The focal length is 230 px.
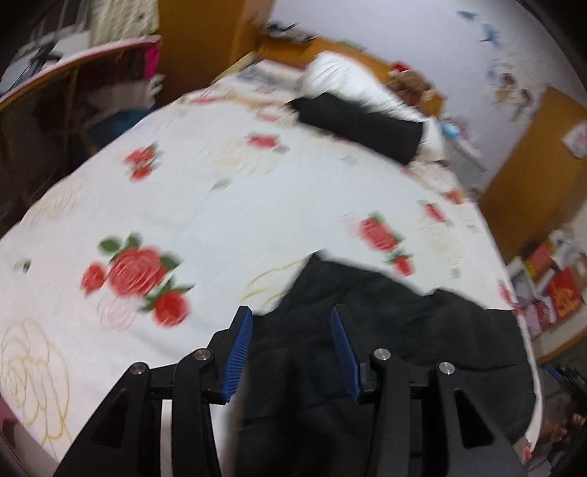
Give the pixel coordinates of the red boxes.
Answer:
(561, 297)

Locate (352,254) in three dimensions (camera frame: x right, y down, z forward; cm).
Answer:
(10.9, 0.5, 38.9)

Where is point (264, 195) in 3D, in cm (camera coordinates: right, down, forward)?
(-4.9, -10.7, 42.0)

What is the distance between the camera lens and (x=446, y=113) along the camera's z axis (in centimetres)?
123.3

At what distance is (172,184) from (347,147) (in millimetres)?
593

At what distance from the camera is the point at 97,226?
0.271m

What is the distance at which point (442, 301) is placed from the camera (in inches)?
8.37

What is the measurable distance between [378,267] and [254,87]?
3.775ft

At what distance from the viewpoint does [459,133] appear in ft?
3.859

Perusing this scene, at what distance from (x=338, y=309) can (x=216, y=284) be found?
8.33 inches

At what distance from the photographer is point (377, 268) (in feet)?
1.271

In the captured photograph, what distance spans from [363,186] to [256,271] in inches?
15.81

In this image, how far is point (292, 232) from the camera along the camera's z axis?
14.89 inches

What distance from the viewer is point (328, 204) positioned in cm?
46.0

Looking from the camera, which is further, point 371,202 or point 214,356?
point 371,202

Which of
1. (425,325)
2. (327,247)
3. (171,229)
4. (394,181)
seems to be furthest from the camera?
(394,181)

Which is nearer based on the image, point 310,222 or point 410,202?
point 310,222

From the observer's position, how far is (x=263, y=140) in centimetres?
58.2
